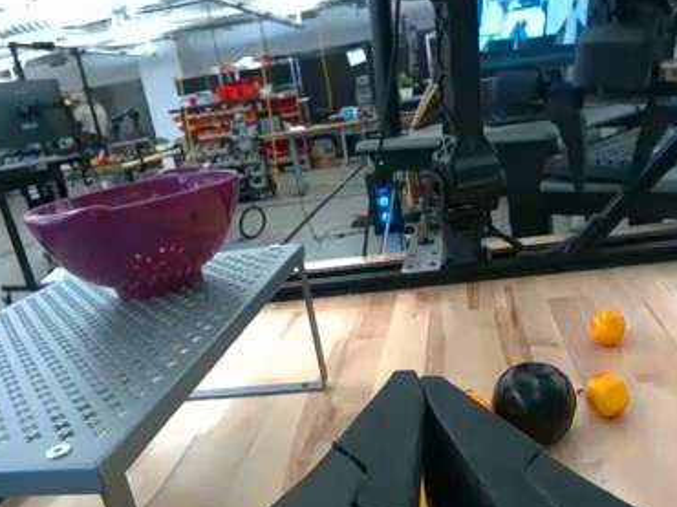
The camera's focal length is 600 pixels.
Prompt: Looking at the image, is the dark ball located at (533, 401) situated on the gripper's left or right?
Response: right

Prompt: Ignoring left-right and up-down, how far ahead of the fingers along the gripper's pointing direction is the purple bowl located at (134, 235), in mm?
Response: approx. 280 mm

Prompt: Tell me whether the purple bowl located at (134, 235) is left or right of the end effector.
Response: left

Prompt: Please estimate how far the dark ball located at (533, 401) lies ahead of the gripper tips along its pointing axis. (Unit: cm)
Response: approx. 25.7 cm

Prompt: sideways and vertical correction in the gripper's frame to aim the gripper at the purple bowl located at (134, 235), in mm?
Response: 163 mm left; 40 mm down

